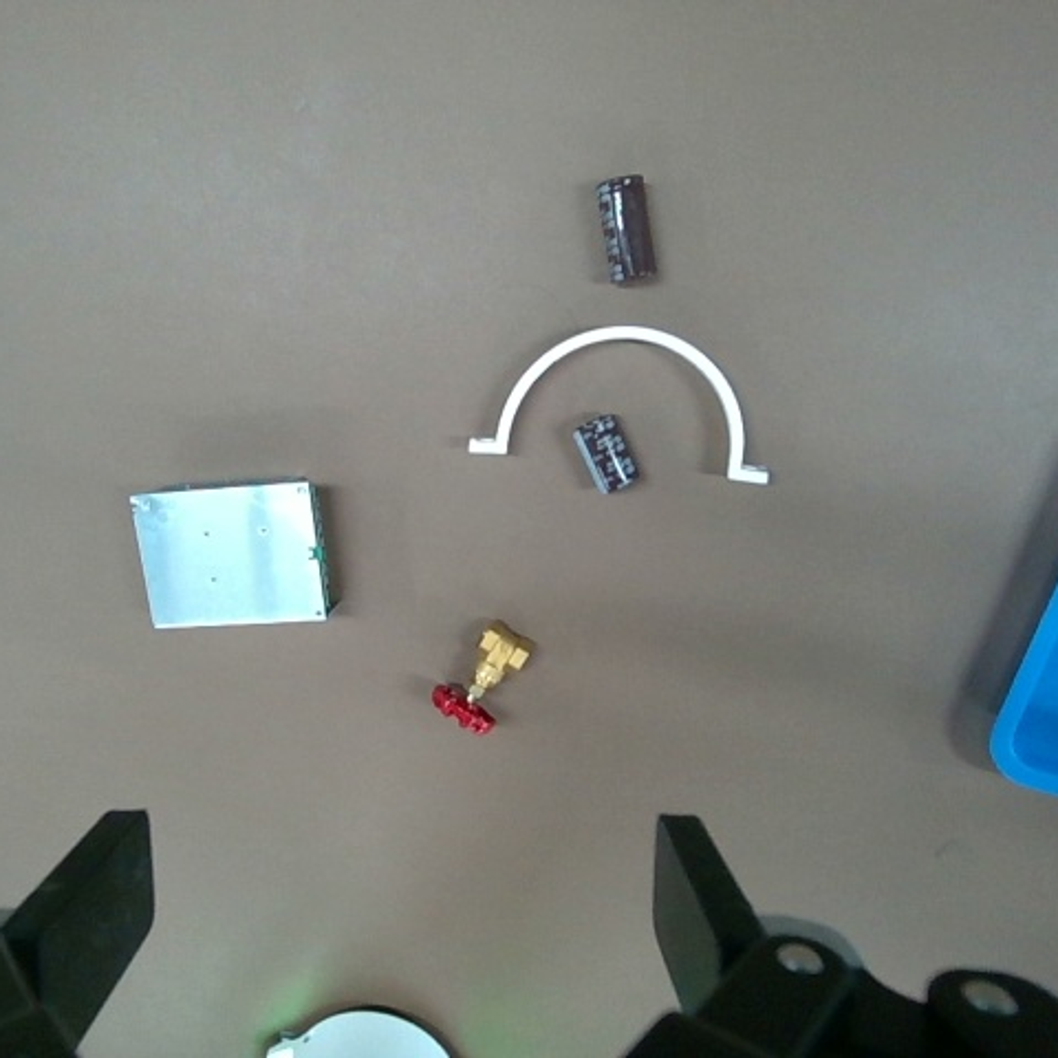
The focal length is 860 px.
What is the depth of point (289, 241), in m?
0.578
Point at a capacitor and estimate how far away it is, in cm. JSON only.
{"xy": [627, 228], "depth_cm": 52.9}
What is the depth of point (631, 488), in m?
0.592
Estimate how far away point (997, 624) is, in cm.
58.8
